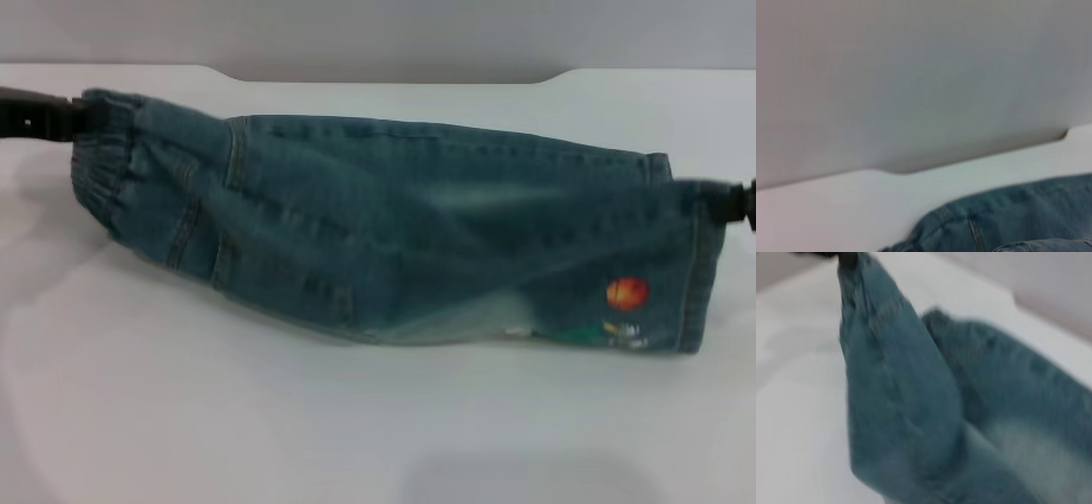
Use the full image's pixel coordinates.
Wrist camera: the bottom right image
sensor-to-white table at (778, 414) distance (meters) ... 0.535
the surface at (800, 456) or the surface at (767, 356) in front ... surface at (800, 456)
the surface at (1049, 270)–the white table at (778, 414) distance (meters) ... 0.401
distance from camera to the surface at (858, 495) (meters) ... 0.416
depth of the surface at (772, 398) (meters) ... 0.565
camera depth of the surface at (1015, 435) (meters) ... 0.416
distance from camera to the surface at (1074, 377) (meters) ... 0.454
